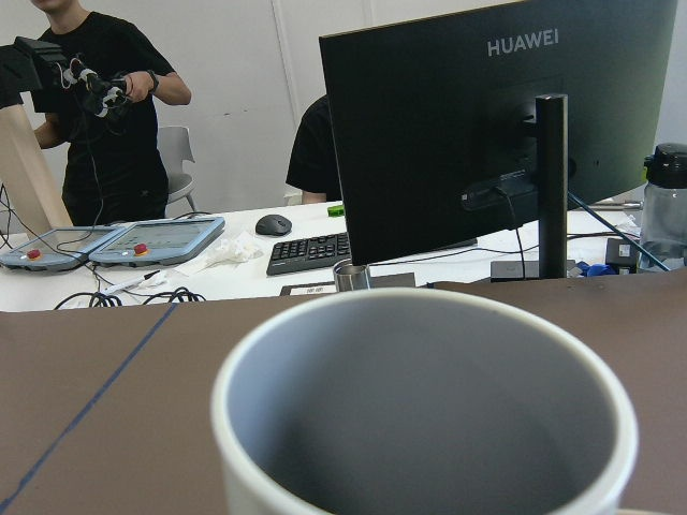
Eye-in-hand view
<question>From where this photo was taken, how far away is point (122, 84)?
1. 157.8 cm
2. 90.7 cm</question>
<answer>1</answer>
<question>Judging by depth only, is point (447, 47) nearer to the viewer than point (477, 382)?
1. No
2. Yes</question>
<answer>1</answer>
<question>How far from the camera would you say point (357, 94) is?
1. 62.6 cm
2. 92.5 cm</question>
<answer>1</answer>
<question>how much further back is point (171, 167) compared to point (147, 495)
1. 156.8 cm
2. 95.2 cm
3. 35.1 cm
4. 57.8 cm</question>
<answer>1</answer>
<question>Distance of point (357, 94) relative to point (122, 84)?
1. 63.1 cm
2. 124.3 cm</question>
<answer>2</answer>
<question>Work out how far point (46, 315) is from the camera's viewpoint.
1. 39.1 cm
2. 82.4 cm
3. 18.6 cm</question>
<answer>2</answer>
